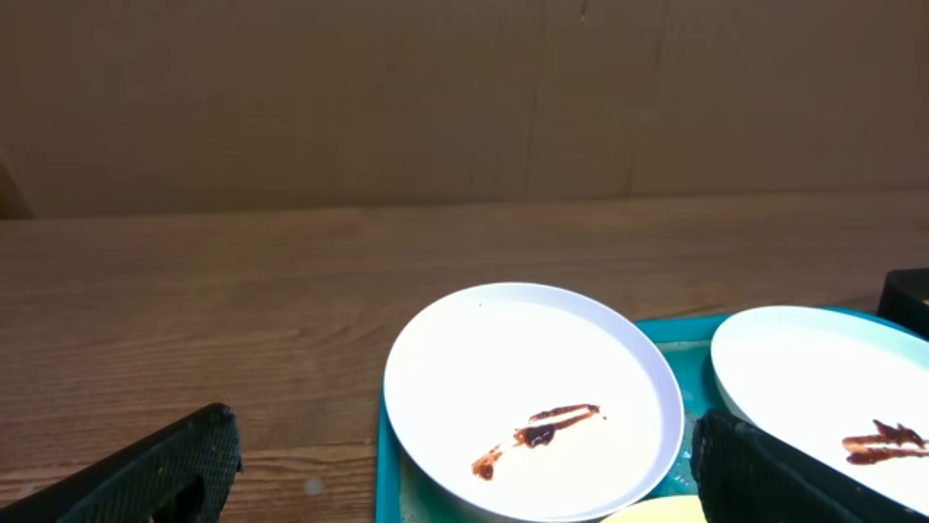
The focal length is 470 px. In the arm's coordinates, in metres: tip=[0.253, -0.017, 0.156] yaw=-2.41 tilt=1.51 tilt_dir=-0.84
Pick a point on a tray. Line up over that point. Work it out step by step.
Tray: pixel (386, 474)
Where the gripper would land: below the image
Gap right in the image ~ -0.041 m
Gap up in the image ~ 0.100 m
Image right, in the arm's axes = (cos(yaw), sin(yaw)) = (cos(-2.41), sin(-2.41)) = (-0.744, -0.668)
Image up, in the arm's axes = (-sin(yaw), cos(yaw)) = (0.668, -0.744)
Move = gap right * image right + gap up * image up = -0.041 * (-0.744, -0.668) + 0.100 * (0.668, -0.744) = (0.097, -0.047) m
New position = tip + move = (0.253, -0.017) + (0.097, -0.047) = (0.350, -0.064) m
Distance to move = sqrt(0.097**2 + (-0.047)**2) = 0.108 m
Lined up already (within 0.02 m)? 0.108 >= 0.02, so no
